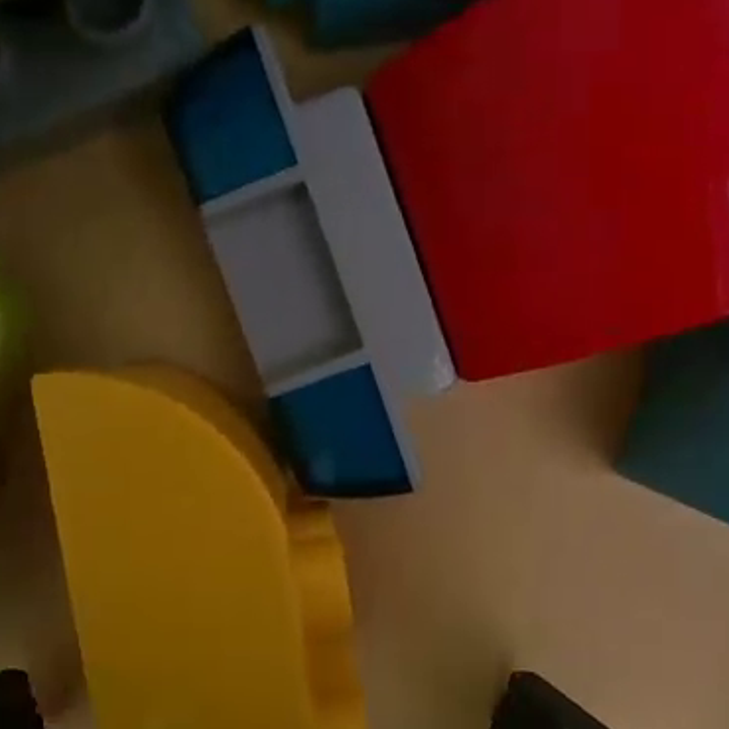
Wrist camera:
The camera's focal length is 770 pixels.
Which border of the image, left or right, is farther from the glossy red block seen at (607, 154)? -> Left.
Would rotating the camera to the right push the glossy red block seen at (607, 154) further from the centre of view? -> No.
